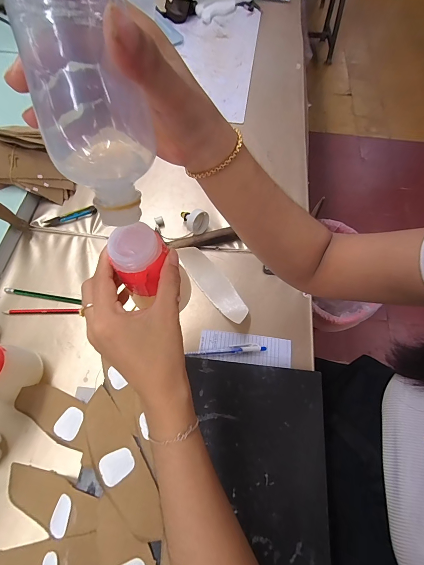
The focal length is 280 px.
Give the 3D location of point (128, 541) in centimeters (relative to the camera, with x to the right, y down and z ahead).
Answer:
(-9.4, 29.1, 31.8)

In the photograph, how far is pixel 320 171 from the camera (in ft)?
5.190

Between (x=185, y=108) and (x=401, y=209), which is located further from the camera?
(x=401, y=209)

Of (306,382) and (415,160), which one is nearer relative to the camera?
(306,382)

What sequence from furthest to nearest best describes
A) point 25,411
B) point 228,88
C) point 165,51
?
point 228,88
point 25,411
point 165,51

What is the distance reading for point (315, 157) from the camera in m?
1.623

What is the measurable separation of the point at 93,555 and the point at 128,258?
33.7cm

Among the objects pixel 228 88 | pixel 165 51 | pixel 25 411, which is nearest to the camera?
pixel 165 51

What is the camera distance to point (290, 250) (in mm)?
313

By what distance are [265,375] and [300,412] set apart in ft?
0.211

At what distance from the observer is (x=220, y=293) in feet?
1.574

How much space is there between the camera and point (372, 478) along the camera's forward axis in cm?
37.3

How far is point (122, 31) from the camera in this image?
4.89 inches

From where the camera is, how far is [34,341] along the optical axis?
43.9 centimetres

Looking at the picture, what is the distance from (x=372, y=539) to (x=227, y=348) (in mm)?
296

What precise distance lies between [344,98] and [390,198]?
79.1 centimetres

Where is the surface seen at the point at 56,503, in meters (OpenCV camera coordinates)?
(-0.194, 0.275, 0.353)

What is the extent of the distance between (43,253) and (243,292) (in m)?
0.363

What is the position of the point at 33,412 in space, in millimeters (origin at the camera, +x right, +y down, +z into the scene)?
(-248, 180, 393)

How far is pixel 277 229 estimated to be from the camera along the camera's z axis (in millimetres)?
291

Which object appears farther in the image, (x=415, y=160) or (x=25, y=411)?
(x=415, y=160)

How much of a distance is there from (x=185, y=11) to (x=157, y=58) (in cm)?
97.1

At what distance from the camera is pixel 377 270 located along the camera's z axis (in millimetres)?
280
